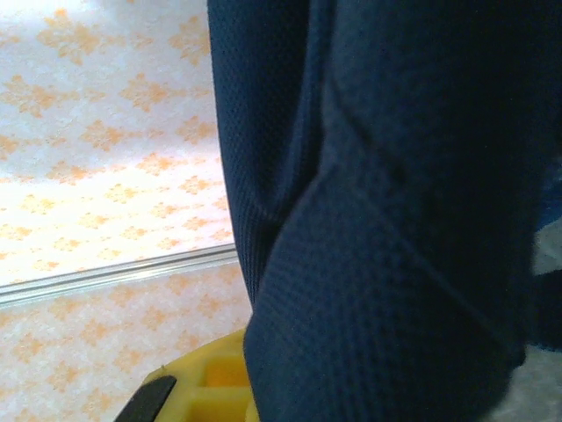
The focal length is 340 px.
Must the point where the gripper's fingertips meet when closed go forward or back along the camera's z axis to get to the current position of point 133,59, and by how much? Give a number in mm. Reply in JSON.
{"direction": "forward", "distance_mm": 291}

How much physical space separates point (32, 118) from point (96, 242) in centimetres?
33.8

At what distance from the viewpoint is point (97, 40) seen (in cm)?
35.6

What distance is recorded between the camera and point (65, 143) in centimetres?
45.8

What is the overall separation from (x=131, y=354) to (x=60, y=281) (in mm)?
226

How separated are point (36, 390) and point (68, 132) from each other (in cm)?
54.5

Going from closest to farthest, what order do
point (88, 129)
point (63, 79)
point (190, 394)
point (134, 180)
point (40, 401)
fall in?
point (190, 394) < point (63, 79) < point (88, 129) < point (134, 180) < point (40, 401)

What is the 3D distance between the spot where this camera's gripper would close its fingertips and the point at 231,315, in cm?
77.2

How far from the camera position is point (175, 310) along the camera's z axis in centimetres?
79.8

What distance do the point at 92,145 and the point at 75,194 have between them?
4.78 inches

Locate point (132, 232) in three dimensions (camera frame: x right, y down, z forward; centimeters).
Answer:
(-31.1, 5.0, 69.8)

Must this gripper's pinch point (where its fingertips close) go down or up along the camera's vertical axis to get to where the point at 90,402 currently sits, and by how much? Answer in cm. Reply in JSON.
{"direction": "down", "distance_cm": 34.9}

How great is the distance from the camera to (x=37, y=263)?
0.686 meters

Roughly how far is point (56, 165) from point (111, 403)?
49.1 cm

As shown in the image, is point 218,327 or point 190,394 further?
point 218,327

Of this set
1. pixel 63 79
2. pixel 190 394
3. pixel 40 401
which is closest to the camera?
pixel 190 394

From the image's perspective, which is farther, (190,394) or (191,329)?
(191,329)

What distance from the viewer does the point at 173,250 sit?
82.3 cm

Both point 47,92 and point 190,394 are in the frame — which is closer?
point 190,394

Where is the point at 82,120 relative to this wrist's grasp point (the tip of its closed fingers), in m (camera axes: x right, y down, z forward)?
(-0.259, -0.147, 0.341)

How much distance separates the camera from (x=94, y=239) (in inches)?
26.68

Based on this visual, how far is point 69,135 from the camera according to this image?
44.8cm

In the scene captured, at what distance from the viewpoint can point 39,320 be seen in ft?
2.380

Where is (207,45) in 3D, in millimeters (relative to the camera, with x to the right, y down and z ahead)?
(-89, -189, 396)

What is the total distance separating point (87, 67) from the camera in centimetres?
37.7

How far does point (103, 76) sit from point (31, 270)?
1.708 feet

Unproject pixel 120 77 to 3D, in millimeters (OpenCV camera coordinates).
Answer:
(-193, -153, 400)
